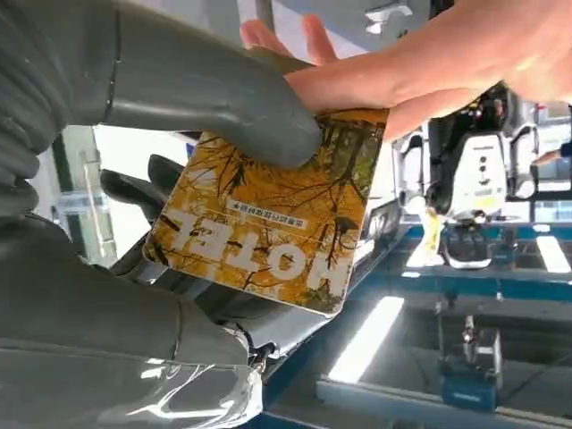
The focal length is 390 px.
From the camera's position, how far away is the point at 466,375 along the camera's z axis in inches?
77.42

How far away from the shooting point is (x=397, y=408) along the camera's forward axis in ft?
7.31

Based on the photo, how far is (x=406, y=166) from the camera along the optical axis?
1.80 metres

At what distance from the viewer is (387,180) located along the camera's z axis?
23.941 ft

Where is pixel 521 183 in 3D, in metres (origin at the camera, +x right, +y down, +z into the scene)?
(1.164, -0.153, 1.845)

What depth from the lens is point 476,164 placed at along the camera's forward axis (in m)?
1.72

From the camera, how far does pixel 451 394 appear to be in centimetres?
194.3

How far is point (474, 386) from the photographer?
191.5 centimetres

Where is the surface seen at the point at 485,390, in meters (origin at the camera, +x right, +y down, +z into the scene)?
(1.007, 0.885, 1.880)

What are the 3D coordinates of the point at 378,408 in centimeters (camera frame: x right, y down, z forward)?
(56.3, 118.2, 230.4)

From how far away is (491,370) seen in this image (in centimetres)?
191.7

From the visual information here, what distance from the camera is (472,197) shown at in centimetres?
174.8
